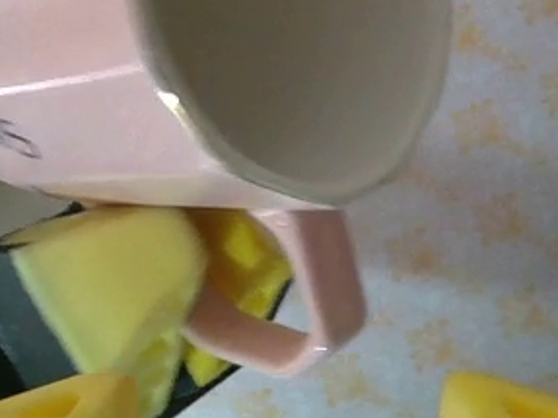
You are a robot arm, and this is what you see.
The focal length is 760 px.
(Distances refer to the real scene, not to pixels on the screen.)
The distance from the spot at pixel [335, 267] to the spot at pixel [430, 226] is 62.5 cm.
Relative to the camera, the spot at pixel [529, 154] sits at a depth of 74.2 cm.
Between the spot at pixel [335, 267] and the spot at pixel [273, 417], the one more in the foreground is the spot at pixel [335, 267].
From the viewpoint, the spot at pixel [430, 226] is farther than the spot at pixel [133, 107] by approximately 64.2 cm.
